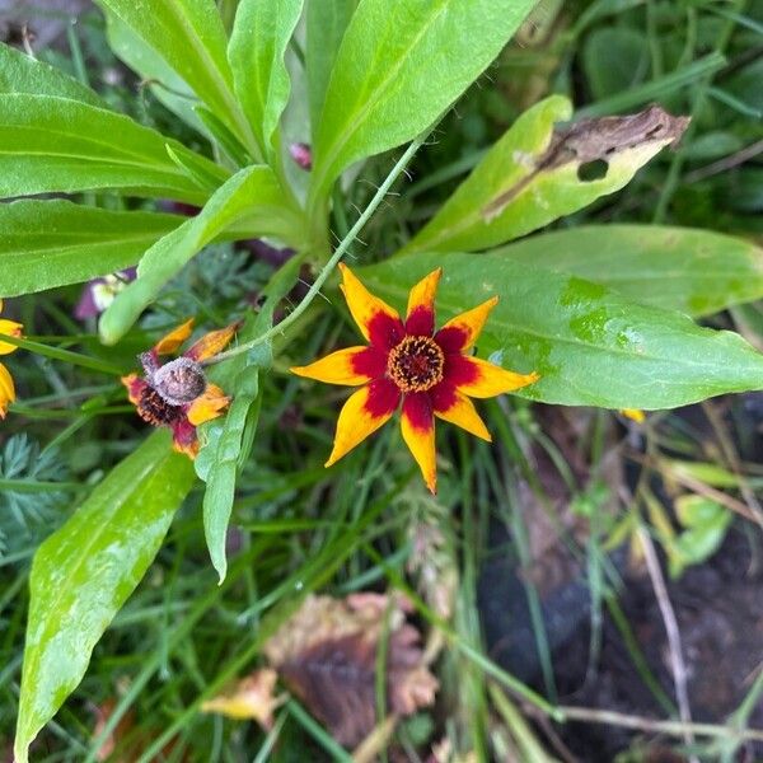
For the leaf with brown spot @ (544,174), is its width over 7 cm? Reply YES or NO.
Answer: NO
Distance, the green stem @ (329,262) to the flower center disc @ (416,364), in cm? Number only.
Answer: 4
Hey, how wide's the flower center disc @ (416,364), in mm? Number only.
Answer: 14
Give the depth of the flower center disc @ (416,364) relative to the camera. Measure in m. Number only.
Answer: 0.33
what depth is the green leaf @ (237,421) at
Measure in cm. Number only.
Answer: 32
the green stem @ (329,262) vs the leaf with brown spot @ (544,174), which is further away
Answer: leaf with brown spot
